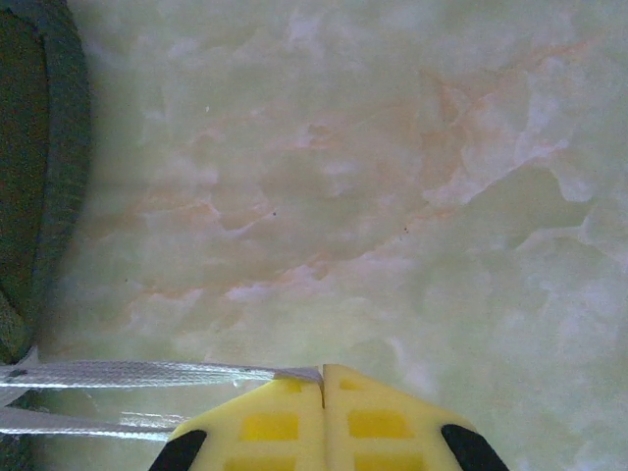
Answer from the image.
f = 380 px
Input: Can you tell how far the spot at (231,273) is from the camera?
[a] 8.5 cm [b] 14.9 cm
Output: [b]
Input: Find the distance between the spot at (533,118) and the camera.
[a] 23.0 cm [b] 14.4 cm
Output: [b]
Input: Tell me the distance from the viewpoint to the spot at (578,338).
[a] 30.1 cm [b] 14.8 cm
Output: [b]
